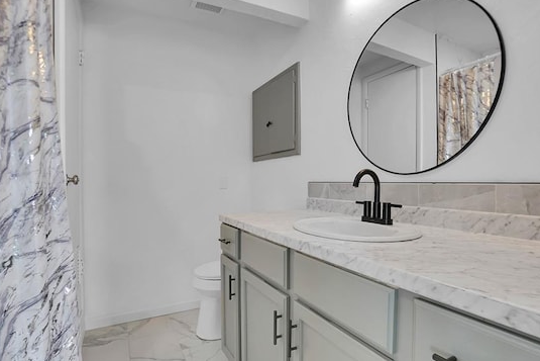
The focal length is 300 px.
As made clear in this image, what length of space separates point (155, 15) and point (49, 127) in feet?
5.73

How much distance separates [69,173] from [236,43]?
5.98ft

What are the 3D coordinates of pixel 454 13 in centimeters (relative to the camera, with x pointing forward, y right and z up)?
(118, 72, 64)

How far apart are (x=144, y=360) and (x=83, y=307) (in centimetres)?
65

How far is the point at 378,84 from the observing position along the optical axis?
1.53 m

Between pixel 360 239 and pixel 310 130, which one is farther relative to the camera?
pixel 310 130

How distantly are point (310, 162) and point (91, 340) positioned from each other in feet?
6.34

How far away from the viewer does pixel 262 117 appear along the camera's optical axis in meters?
2.57

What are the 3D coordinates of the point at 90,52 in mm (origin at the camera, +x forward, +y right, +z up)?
(2196, -1305, 926)

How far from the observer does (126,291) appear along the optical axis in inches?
89.6

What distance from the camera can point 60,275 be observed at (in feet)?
3.51

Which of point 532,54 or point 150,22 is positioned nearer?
point 532,54

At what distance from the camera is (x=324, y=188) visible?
6.03 ft

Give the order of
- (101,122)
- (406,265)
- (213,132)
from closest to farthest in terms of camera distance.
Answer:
1. (406,265)
2. (101,122)
3. (213,132)

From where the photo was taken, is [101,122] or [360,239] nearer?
[360,239]

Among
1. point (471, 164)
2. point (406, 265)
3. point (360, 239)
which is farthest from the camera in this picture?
point (471, 164)

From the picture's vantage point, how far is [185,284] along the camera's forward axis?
2488 millimetres

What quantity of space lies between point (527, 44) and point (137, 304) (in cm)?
270

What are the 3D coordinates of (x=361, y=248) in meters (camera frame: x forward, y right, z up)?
(0.83, 0.26, -0.19)

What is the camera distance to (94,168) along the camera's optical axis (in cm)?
219

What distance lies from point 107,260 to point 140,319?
1.78 feet

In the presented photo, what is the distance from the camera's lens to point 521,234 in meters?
0.93

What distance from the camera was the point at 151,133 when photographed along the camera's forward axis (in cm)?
239
